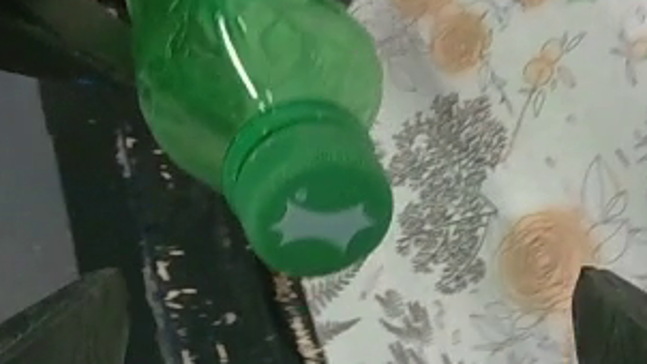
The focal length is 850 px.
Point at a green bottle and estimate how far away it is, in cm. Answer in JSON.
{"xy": [260, 78], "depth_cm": 18.0}
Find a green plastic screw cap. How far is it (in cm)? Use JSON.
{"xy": [307, 191], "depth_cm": 15.6}
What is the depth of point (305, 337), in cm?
39.2
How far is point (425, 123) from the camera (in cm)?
36.8
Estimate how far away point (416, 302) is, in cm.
34.9
